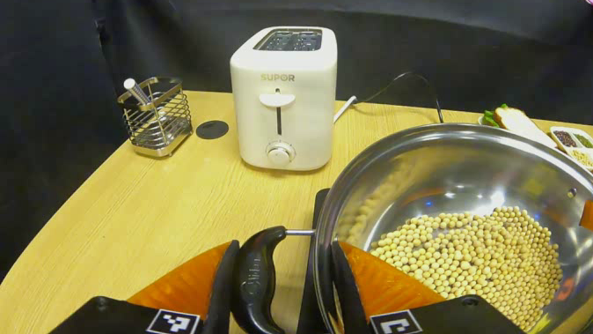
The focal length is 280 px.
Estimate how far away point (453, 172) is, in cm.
21.2
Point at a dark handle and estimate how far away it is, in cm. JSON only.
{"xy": [254, 275], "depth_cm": 10.7}
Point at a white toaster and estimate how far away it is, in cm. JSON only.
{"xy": [285, 62], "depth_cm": 26.8}
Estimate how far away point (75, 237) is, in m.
0.21
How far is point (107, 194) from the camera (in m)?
0.28
